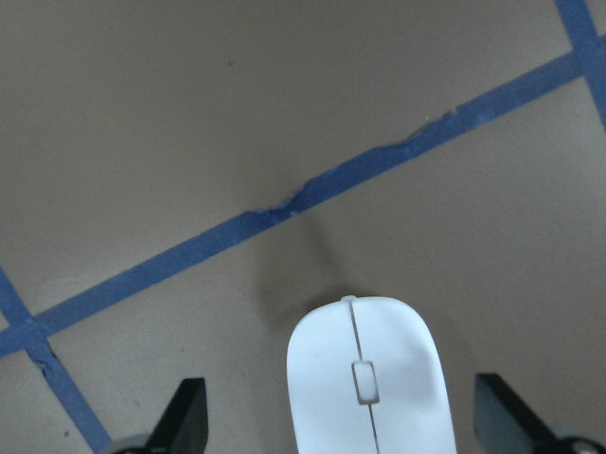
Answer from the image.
Say how the jaws should travel, in their own frame, to arrive at the mouse near (370, 387).
Right by 1.1 cm, then up by 0.2 cm, then back by 0.3 cm

